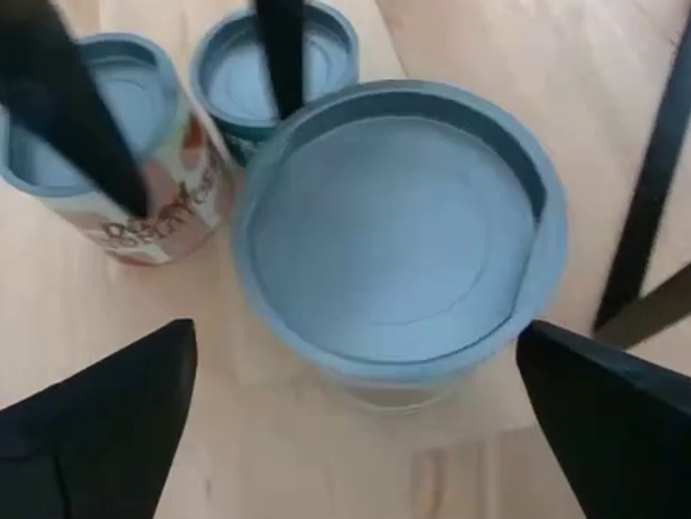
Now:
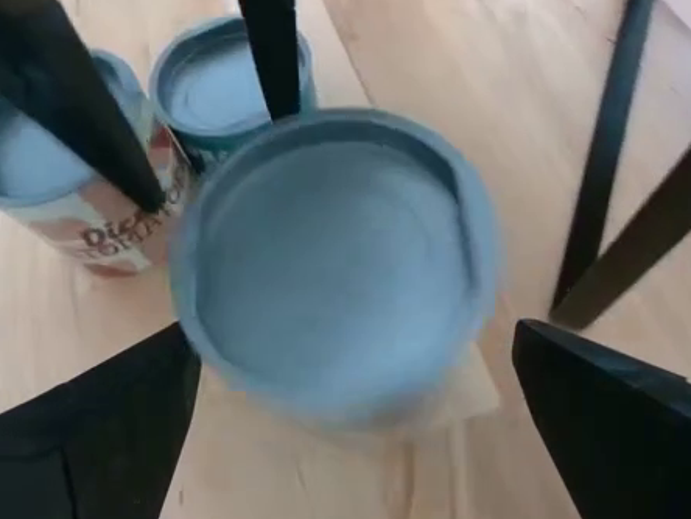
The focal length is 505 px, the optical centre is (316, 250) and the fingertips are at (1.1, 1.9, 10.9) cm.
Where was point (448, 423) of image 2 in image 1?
[482, 434]
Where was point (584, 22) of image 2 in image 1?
[646, 22]
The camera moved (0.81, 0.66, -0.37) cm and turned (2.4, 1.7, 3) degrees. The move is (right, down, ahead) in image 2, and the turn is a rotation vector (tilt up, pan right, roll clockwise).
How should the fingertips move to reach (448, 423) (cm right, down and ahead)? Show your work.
In image 1: (482, 434)
Lens distortion: small
Without the rotation = (482, 434) rotated by (-2.4, -1.7, -3) degrees = (478, 448)
Parallax in x = 478 − 448 = 30 px
Pixels from centre = 478 − 316 = 162 px
Depth = (focal length × move right − pixels from centre × move ahead) ÷ parallax = (505 × 0.81 − 162 × (-0.37)) ÷ 30 = (409.05 − (-59.94)) ÷ 30 = 468.99 ÷ 30 = 15.6 cm
Right of the camera = (x − centre x) × depth ÷ focal length = (448 − 316) × 15.6 ÷ 505 = 4.1 cm
Down from the camera = (y − centre y) × depth ÷ focal length = (423 − 250) × 15.6 ÷ 505 = 5.3 cm
From the fingertips = (right, down, depth) − fingertips = (4.1, 5.3, 15.6) − (1.1, 1.9, 10.9) = (3.0, 3.4, 4.7) cm
Between the fingers? no
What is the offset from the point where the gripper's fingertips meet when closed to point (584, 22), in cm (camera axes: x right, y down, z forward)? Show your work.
In image 1: (646, 22)
Lens distortion: small
Without the rotation = (646, 22) rotated by (-2.4, -1.7, -3) degrees = (608, 35)
Parallax in x = 608 − 584 = 24 px
Pixels from centre = 608 − 316 = 292 px
Depth = (focal length × move right − pixels from centre × move ahead) ÷ parallax = (505 × 0.81 − 292 × (-0.37)) ÷ 24 = (409.05 − (-108.04)) ÷ 24 = 517.09 ÷ 24 = 21.5 cm
Right of the camera ≈ 11.6 cm
Down from the camera ≈ -9.8 cm
From the fingertips = (right, down, depth) − fingertips = (11.6, -9.8, 21.5) − (1.1, 1.9, 10.9) = (10.5, -11.7, 10.6) cm
Between the fingers? no
